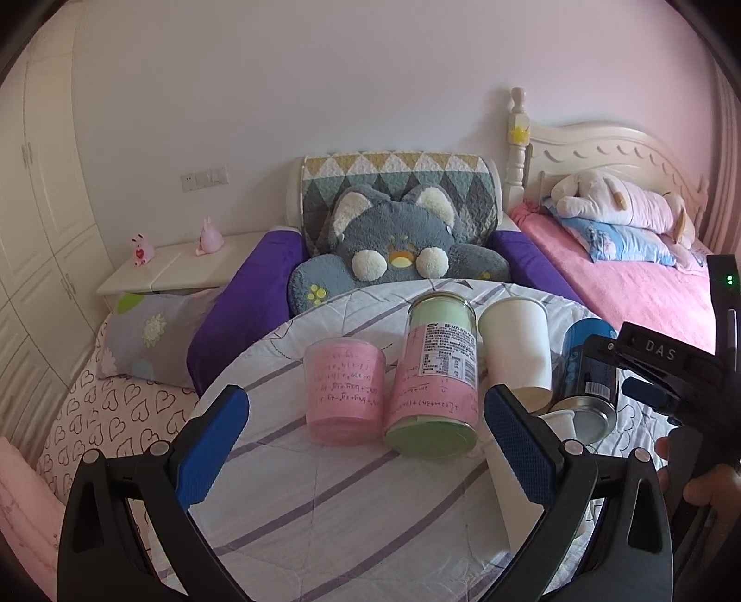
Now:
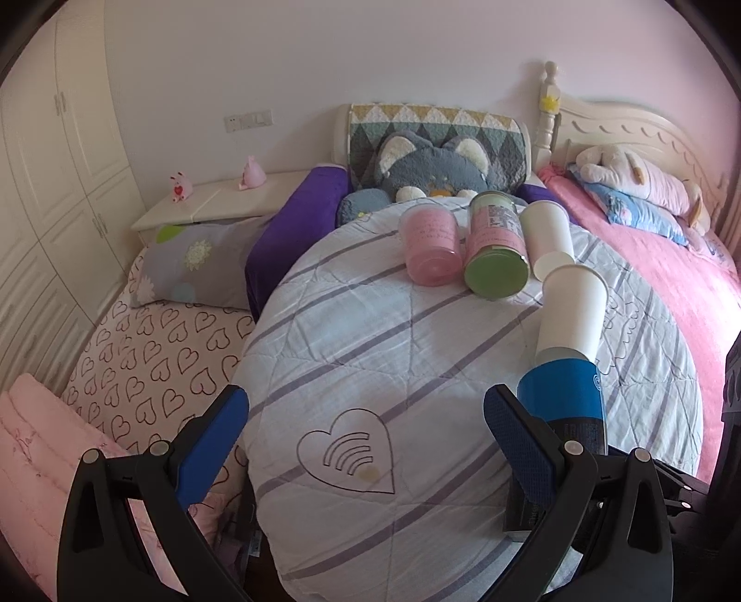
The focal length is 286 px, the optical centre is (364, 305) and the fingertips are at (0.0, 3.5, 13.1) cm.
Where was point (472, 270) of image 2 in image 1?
[394, 436]
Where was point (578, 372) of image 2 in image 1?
out of view
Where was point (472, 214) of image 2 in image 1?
[408, 333]
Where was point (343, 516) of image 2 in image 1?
out of view
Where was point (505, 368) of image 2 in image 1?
[429, 560]
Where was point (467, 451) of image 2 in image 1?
out of view
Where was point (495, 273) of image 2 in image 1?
[428, 438]
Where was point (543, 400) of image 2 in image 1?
out of view
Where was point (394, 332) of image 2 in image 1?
[292, 517]
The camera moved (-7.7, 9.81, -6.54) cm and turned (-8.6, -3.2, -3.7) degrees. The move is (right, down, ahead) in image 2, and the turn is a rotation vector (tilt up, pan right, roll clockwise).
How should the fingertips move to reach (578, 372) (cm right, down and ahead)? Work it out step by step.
Match in image 1: out of view, so can't triangulate
Depth ≈ 13.7 cm
Right of the camera ≈ 13.3 cm
Down from the camera ≈ 4.2 cm
From the fingertips = (right, down, depth) − fingertips = (13.3, 4.2, 13.7) − (0.0, 3.5, 13.1) = (13.3, 0.7, 0.6) cm
Between the fingers? no
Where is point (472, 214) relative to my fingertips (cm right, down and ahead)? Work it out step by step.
Match in image 1: (408, 333)
Lens distortion: too large to triangulate
Depth ≈ 30.3 cm
Right of the camera ≈ 12.6 cm
Down from the camera ≈ -10.5 cm
From the fingertips = (right, down, depth) − fingertips = (12.6, -10.5, 30.3) − (0.0, 3.5, 13.1) = (12.6, -14.0, 17.2) cm
Between the fingers? no
